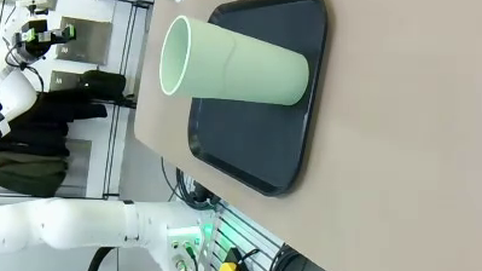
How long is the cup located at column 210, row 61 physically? About 173 mm.
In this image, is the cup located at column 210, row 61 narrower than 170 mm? Yes.
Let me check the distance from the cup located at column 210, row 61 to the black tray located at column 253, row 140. Looks like 196 mm.
